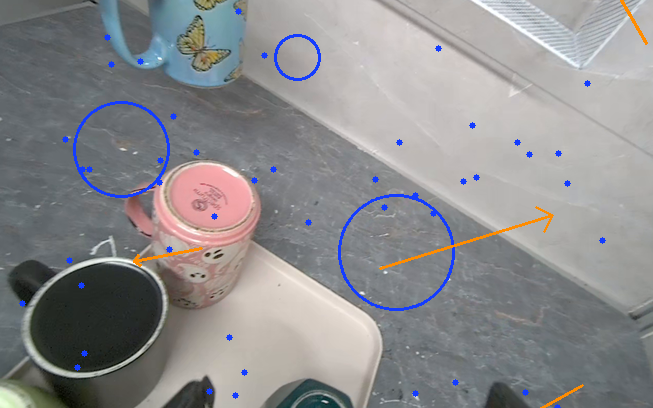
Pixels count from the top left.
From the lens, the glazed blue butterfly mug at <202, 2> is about 29.3 cm away.
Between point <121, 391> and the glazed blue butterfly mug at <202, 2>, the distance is 28.6 cm.
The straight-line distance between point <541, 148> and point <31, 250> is 67.3 cm.
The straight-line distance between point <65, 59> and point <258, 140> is 28.8 cm.
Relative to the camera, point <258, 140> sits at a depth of 55.6 cm.
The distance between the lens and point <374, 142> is 65.8 cm.
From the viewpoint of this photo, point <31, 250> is 35.2 cm away.
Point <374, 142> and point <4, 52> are 55.5 cm apart.
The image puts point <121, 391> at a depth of 25.8 cm.
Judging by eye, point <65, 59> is 52.5 cm from the camera.
